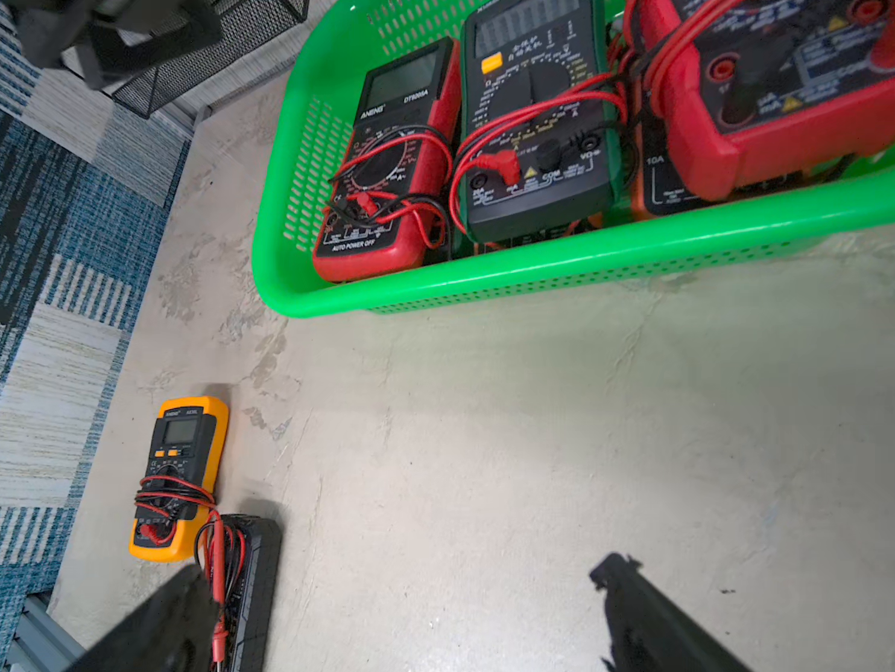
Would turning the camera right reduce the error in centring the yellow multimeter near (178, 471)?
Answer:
no
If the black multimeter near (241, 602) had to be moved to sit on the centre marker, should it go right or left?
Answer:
right
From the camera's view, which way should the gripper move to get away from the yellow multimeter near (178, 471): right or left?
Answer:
right
